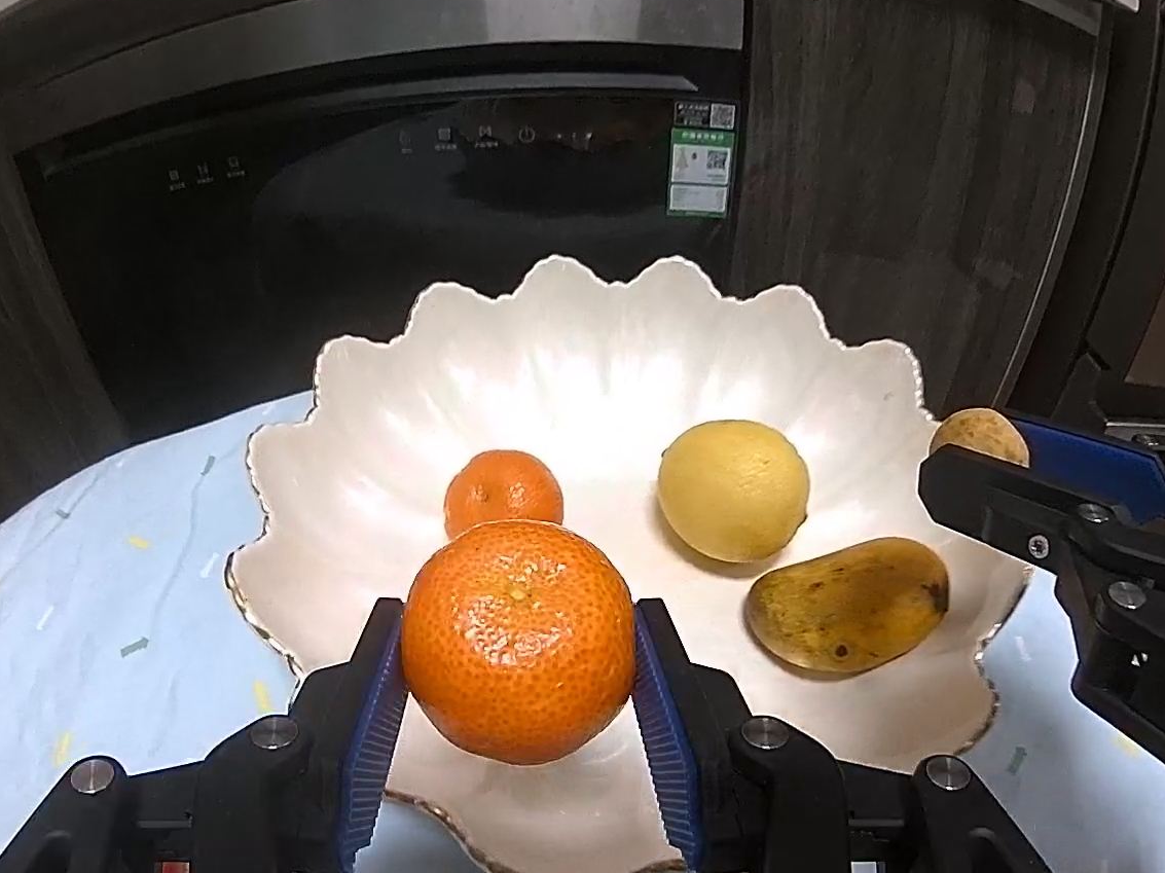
Suppose the wrist-camera picture is spun 180 degrees. Of the lemon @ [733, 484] or the orange @ [516, 633], which ends up closer to the image's bottom?
=> the lemon
If a second camera were placed far out along the first camera's view direction, facing back at it, which object would it see as closer, the lemon or the orange @ [516, 633]?
=> the lemon
In image pixel coordinates, with x growing rightward, does the lemon have a smaller x value than the orange @ [516, 633]?
=> no
In image coordinates where x increases rightward, what sign, negative or positive, does the horizontal displacement from the lemon to the orange @ [516, 633] have?
=> negative
